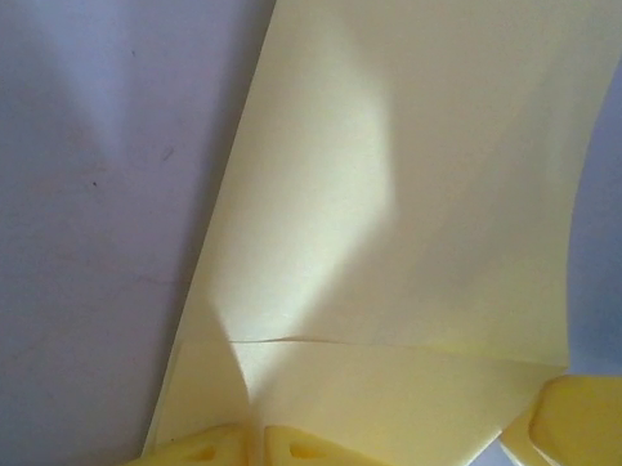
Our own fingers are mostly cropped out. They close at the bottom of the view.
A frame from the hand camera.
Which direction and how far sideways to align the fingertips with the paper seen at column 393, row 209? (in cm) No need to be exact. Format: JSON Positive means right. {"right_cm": 3}
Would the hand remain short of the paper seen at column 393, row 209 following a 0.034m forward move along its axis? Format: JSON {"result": false}
